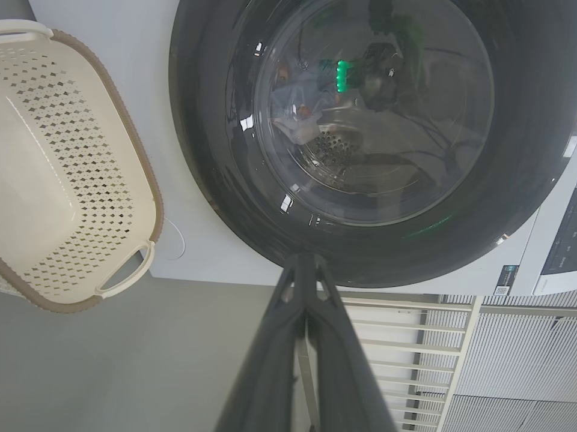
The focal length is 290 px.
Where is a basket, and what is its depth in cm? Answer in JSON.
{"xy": [45, 203], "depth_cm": 40.8}
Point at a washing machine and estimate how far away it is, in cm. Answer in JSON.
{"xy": [408, 137], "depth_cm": 36.7}
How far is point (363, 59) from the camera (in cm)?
34.8
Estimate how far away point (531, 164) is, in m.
0.313
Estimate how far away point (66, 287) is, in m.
0.344
